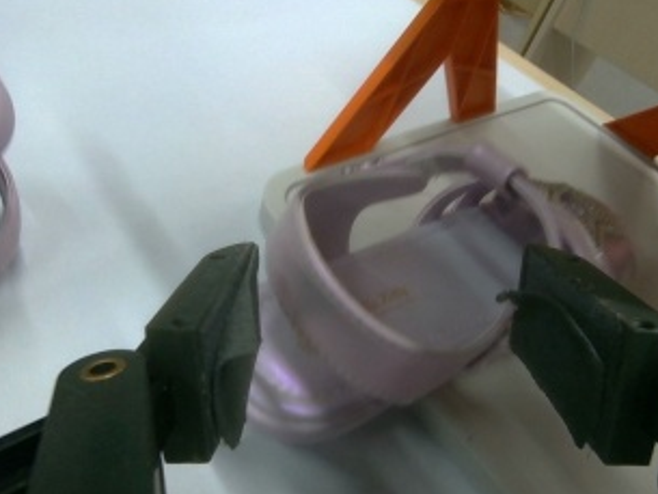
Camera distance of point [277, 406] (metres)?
~0.137 m.

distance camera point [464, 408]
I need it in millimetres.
~161 mm.

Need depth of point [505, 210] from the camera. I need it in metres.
~0.172 m.

